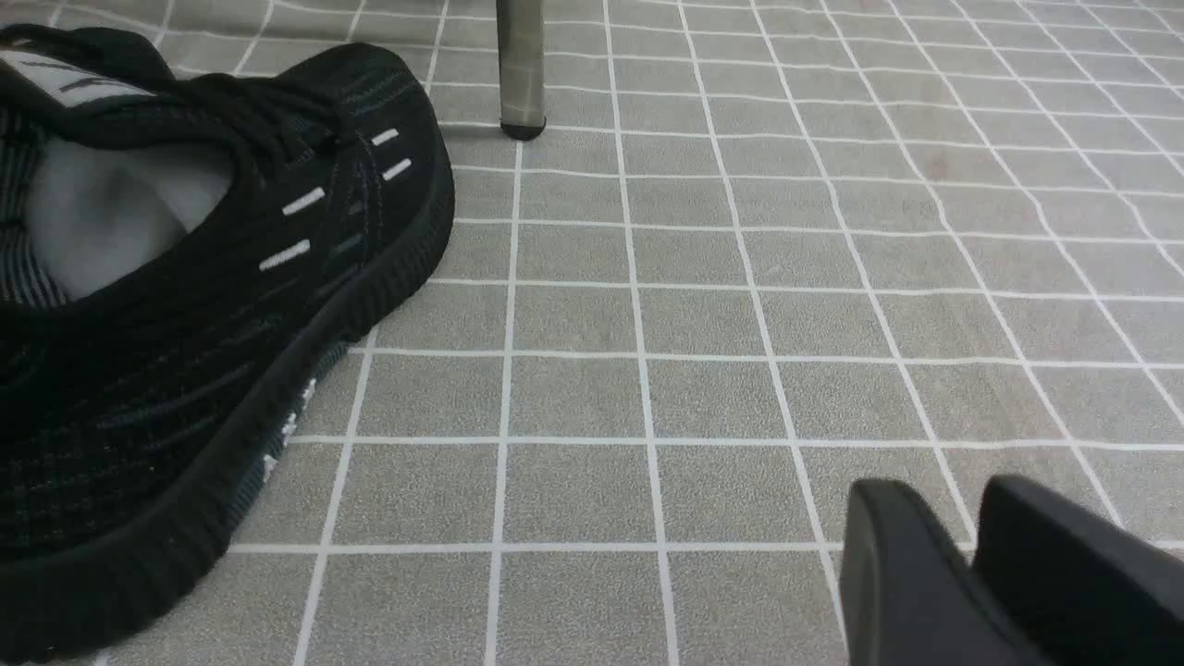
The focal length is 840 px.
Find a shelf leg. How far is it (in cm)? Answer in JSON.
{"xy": [520, 65], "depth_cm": 40.9}
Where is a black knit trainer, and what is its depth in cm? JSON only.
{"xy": [186, 325], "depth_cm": 25.2}
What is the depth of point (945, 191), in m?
0.41
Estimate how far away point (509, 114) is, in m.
0.42
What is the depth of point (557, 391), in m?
0.30
